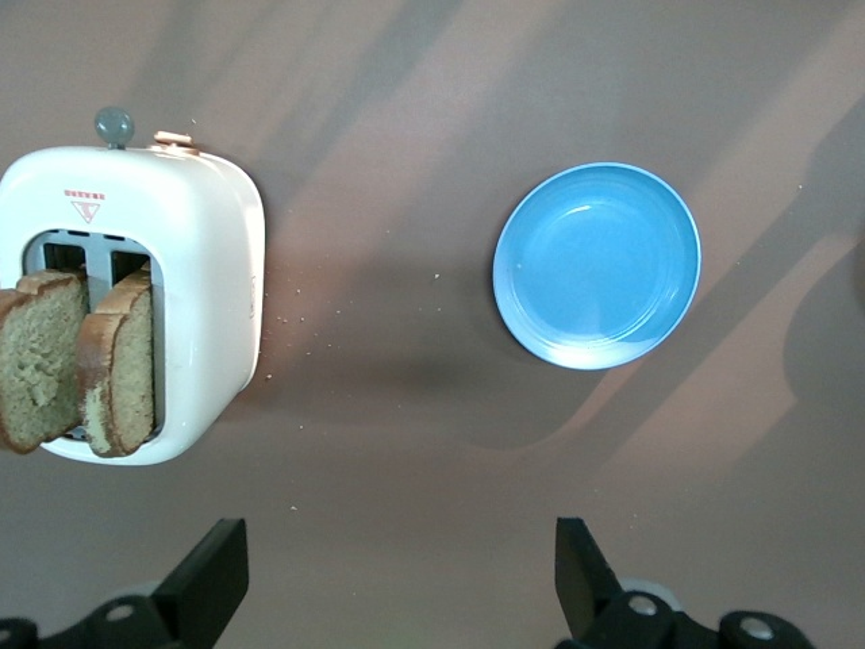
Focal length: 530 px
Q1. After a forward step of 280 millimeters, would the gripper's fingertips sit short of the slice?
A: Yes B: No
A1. B

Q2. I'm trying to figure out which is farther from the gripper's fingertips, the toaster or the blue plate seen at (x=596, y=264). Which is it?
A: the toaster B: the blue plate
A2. B

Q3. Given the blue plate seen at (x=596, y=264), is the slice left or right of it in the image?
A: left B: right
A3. A

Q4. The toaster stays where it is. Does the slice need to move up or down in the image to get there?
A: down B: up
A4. B

